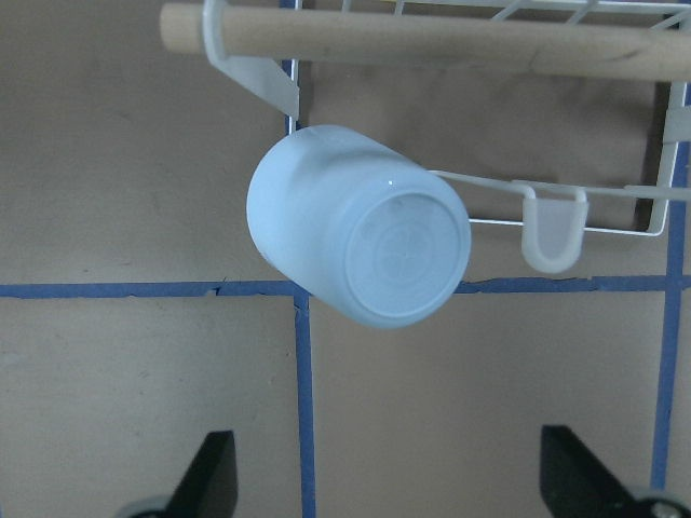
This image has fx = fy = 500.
Would you say the spot at x=161, y=466 sits under 30 in away from the camera? Return a boolean.
Answer:
True
Let me know the depth of the spot at x=666, y=444. Report lengths in inches.
Answer:
13 in
Which of the two, the spot at x=361, y=284 or the spot at x=557, y=345, is further from the camera?
Answer:
The spot at x=557, y=345
Taking 30 in as the threshold, is the spot at x=189, y=349 beyond it from the camera? Return a boolean.
Answer:
False
What distance separates the spot at x=217, y=392 from the camera (inches)?
Answer:
14 in
From where this photo was taken, how far away is the spot at x=116, y=314 (inches)?
Answer:
13 in
